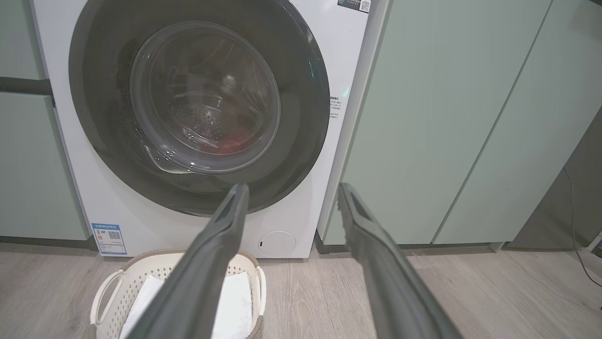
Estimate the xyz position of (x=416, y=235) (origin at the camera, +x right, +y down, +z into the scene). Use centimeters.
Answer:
(40.2, 25.4, 79.4)

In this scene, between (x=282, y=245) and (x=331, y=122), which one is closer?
(x=331, y=122)

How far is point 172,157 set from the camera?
53.6cm

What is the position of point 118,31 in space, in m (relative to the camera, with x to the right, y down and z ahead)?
(-0.315, -0.226, 0.386)

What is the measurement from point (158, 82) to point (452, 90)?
677 millimetres

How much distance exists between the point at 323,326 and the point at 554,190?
993mm

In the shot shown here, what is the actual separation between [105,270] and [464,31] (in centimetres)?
110.3

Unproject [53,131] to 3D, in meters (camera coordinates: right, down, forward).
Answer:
(-0.520, -0.065, 0.464)

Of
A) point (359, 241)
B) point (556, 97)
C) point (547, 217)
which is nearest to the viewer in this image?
point (359, 241)

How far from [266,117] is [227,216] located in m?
0.449

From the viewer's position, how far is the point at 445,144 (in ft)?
2.088

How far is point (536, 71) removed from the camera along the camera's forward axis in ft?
1.917

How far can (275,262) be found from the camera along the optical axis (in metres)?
0.740

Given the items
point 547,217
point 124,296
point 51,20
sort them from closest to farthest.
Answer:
point 51,20, point 124,296, point 547,217

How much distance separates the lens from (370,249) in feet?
0.239

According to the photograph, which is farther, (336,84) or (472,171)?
(472,171)

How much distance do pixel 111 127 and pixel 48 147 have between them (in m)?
0.172

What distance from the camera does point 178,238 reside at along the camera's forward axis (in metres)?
0.632

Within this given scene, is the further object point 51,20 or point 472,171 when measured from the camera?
point 472,171

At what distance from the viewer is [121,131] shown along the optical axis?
0.468 metres

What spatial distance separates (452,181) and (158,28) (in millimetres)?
842

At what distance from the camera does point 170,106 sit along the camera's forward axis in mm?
506

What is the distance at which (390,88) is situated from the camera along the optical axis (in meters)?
0.532
